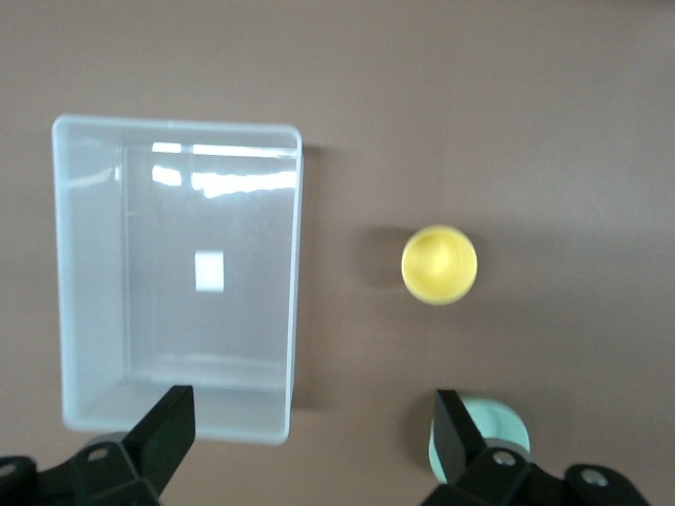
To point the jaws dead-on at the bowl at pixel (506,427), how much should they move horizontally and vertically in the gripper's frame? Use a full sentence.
The in-plane displacement from the gripper axis to the bowl at pixel (506,427) amounts to 21.8 cm to the right and 18.1 cm down.
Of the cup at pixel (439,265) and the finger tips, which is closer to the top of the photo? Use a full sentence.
The cup at pixel (439,265) is nearer the top of the photo than the finger tips.
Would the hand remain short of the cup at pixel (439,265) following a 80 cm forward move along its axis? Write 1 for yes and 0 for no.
0
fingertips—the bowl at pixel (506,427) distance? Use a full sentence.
The distance separating the bowl at pixel (506,427) from the fingertips is 43.6 cm.
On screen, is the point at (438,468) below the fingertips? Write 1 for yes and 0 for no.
1.
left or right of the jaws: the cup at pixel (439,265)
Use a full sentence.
Horizontally, the cup at pixel (439,265) is offset from the gripper to the right.
